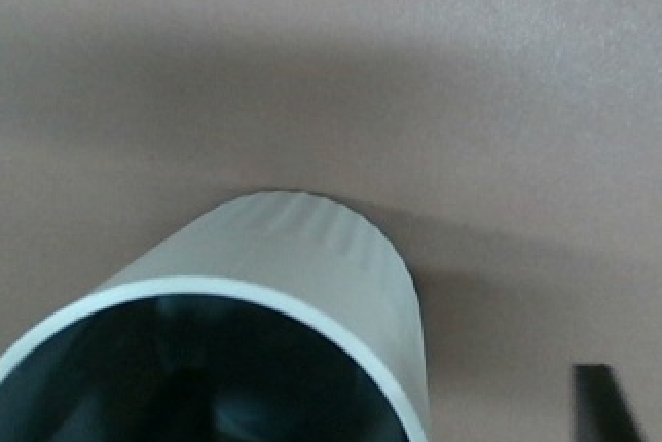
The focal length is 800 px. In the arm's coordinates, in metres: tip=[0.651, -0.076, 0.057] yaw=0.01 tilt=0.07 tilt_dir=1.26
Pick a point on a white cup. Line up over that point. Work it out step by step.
White cup: pixel (278, 303)
Going straight down, the gripper lands at: (399, 314)
Error right in the picture ≈ -0.018 m
Error up in the picture ≈ 0.027 m
Picture right, in the arm's axes = (cos(yaw), sin(yaw)) = (cos(0.01), sin(0.01)) = (1.000, 0.010)
Picture up, in the arm's axes = (-sin(yaw), cos(yaw)) = (-0.010, 1.000)
Move = error right × picture right + error up × picture up = -0.018 × (1.000, 0.010) + 0.027 × (-0.010, 1.000) = (-0.018, 0.027) m
Target = tip + move = (0.651, -0.076) + (-0.018, 0.027) = (0.633, -0.049) m
Length of the move = √((-0.018)² + 0.027²) = 0.032 m
Lined up to begin with (within 0.02 m)? 0.032 ≥ 0.02, so no
